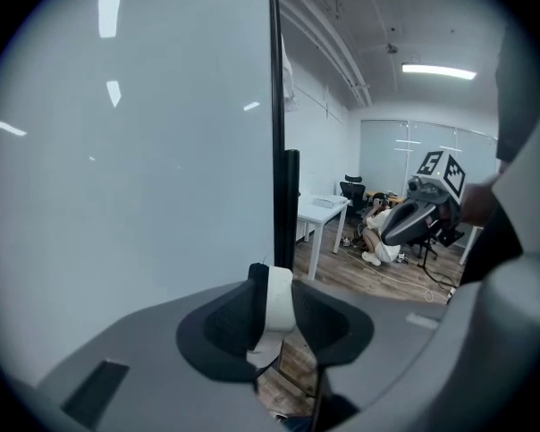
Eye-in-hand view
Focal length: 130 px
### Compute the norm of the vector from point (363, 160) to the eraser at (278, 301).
3745 mm

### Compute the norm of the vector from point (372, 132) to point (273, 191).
3785 mm

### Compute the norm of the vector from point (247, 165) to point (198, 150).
52 mm

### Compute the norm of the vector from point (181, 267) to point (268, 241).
115 mm

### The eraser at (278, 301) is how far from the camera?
It's 106 mm away.

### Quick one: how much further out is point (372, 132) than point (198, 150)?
Point (372, 132) is 2308 mm farther back.

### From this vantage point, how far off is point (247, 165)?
It's roughly 134 mm from the lens.

